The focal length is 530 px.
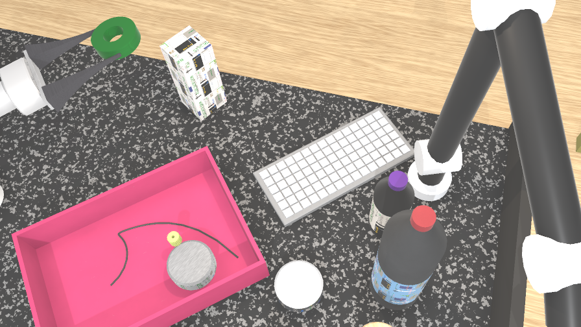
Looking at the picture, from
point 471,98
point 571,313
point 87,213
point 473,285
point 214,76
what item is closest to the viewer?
point 571,313

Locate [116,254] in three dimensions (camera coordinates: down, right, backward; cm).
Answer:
(16.9, -32.6, -99.1)

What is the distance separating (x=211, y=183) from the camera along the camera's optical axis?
1052 millimetres

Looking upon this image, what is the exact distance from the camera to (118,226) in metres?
1.018

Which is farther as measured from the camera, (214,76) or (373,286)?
(214,76)

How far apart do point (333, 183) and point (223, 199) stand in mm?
217

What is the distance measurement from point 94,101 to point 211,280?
49.9 centimetres

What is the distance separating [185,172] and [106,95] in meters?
0.299

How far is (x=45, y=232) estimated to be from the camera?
0.976 metres

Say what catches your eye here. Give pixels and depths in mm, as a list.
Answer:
- bottle [406,257]: 707 mm
- gear [174,239]: 941 mm
- box [194,72]: 1007 mm
- keyboard [332,165]: 1042 mm

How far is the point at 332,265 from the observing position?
3.154 ft

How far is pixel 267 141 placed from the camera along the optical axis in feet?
3.594

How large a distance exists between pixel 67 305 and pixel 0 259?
0.570ft

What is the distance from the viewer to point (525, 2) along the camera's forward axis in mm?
552

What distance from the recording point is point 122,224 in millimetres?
1019

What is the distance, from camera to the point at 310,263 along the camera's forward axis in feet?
3.063

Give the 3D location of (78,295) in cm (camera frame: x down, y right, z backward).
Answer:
(23.9, -38.3, -95.7)

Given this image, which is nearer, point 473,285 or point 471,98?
point 471,98
